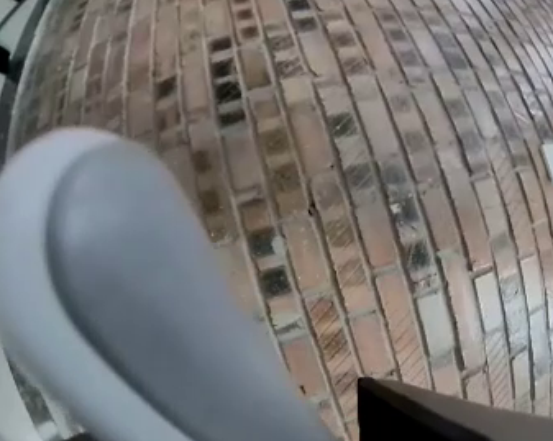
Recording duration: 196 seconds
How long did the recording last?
The recording lasted 196 seconds.
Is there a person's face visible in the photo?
No, there isn't.
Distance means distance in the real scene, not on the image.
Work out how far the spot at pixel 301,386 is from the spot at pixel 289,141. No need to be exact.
about 42 cm
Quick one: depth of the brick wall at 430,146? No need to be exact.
about 39 cm
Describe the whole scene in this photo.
A wide-angle view shows a surface of reddish-brown, tan and dark bricks laid in long rows, which look curved by the lens. A smooth, rounded pale grey object fills much of the lower left, and a dark shape pokes in at the bottom edge.
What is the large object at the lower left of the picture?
It is a smooth, pale grey object with a rounded end, possibly part of the gripper.
